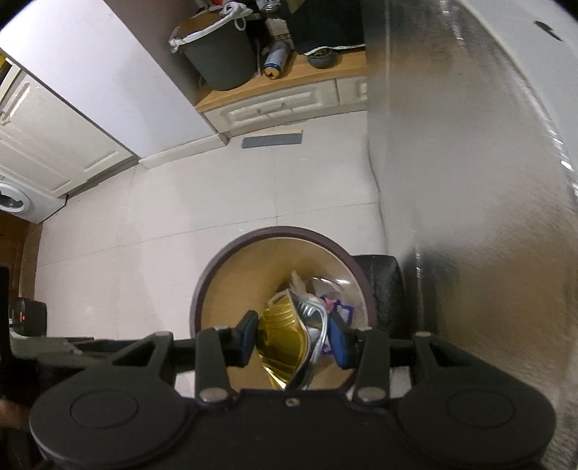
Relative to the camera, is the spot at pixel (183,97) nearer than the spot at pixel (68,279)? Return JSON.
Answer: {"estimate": true}
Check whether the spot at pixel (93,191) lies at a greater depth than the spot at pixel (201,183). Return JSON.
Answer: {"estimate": true}
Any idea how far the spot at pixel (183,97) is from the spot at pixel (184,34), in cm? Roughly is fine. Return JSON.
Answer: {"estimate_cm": 23}
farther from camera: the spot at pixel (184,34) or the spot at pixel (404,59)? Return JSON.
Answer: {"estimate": "spot at pixel (184,34)"}
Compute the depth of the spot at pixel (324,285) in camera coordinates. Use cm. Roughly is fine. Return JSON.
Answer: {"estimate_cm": 53}
